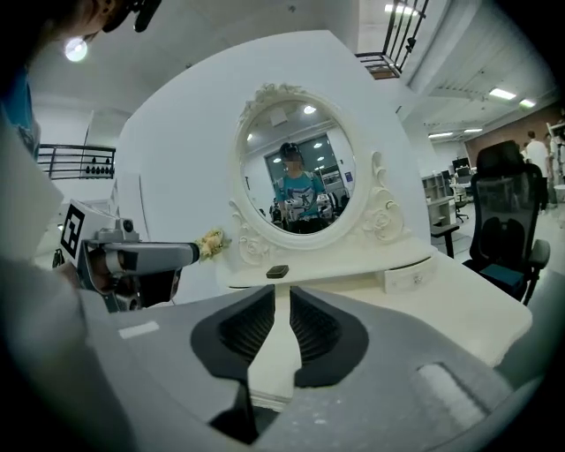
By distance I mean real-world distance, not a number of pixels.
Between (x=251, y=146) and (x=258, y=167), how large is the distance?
0.106 m

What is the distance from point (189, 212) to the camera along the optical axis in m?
0.710

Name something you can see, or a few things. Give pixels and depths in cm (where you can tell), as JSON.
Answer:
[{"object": "black compact", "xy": [278, 273], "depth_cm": 42.5}, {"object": "black office chair", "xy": [508, 230]}]

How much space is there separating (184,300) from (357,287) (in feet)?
4.541

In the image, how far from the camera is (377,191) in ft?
1.245

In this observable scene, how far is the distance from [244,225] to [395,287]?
0.572 m

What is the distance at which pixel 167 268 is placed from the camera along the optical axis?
0.109 meters

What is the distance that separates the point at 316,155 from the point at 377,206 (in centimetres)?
28.6

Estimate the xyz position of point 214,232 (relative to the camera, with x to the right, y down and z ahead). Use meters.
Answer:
(-0.313, 0.055, 0.580)

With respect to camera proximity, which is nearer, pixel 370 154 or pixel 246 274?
pixel 370 154

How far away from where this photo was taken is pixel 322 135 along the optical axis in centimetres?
44.8

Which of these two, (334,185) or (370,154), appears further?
(334,185)

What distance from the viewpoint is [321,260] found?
0.463 metres

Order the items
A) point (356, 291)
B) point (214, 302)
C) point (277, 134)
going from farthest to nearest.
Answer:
point (277, 134) → point (356, 291) → point (214, 302)

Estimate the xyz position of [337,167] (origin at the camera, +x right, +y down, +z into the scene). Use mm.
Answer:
(205, -198, 451)

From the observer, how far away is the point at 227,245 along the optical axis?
63.9 cm

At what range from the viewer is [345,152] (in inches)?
16.92

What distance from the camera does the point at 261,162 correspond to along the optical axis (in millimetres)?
539
